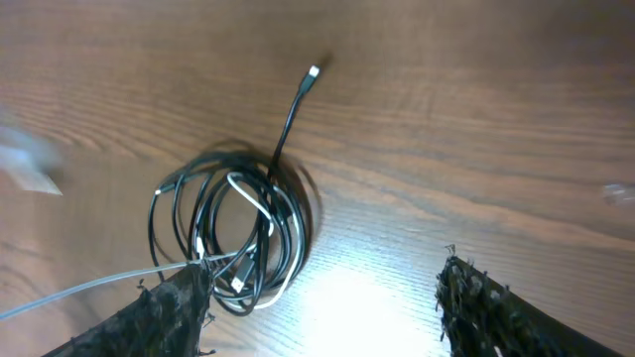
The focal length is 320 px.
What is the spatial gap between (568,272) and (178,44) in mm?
448

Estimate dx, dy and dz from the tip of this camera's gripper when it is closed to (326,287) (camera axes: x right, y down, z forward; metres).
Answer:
(0.012, 0.073, 0.221)

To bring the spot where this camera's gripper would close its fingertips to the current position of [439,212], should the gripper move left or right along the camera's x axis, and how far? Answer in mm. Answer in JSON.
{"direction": "right", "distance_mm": 106}

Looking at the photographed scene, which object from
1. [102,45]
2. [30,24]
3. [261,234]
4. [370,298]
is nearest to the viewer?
[370,298]

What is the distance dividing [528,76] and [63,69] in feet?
1.93

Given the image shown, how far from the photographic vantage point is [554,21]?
239 mm

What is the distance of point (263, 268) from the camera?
0.32m

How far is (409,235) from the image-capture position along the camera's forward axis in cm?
28.4

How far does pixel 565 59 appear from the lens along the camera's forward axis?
0.24 meters

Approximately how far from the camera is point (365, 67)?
29.6 cm

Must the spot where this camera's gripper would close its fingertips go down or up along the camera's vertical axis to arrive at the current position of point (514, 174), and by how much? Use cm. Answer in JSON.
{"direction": "up", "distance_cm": 3.7}

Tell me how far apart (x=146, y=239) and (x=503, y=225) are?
402mm

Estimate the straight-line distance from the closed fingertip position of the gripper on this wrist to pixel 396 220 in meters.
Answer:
0.21

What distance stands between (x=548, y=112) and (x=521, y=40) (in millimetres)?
60

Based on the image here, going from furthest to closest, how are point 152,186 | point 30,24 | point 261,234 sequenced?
1. point 30,24
2. point 152,186
3. point 261,234

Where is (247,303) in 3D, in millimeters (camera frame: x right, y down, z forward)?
(-72, 136, 344)

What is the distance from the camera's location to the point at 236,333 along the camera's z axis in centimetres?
36.0

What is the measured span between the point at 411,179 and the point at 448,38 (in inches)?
4.84

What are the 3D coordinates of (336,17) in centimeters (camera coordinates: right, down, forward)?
(2.1, -15.2, 30.6)

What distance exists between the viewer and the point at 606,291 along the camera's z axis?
0.23 meters

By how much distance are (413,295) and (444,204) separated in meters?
0.09

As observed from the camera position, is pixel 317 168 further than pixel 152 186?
No

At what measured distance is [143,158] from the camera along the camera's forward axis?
1.350 ft

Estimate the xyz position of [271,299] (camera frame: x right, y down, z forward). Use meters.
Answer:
(-0.045, 0.128, 0.335)

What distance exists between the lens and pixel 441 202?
0.27 m

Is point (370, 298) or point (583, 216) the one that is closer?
point (583, 216)

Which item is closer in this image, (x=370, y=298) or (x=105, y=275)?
(x=370, y=298)
